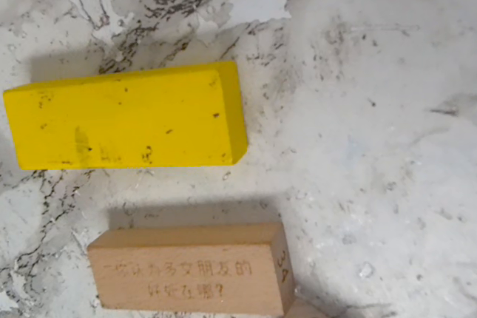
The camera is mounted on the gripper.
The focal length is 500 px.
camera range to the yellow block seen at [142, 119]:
16.7 cm
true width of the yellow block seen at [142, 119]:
3.1 cm
